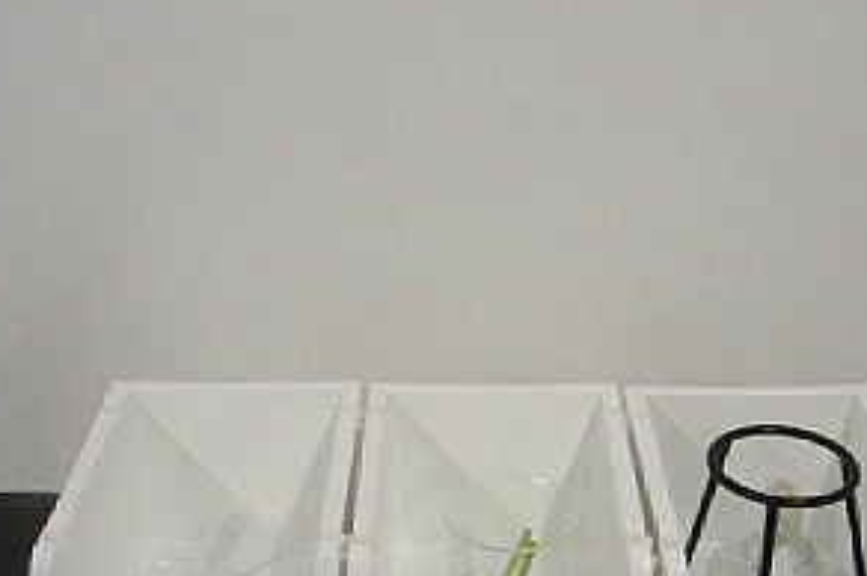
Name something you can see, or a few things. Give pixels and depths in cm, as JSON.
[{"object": "black metal tripod stand", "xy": [717, 461], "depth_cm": 89.7}, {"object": "glass beaker with droppers", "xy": [503, 544], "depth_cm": 92.2}]
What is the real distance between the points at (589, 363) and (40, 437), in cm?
37.3
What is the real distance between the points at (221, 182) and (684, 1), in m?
0.303
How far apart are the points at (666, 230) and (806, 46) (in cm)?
14.0
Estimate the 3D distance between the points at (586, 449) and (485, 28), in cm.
26.5
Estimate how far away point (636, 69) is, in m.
0.885
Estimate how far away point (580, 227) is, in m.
0.927
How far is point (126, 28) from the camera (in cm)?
87.3
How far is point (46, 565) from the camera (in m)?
0.743
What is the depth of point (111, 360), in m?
0.960
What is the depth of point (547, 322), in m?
0.954
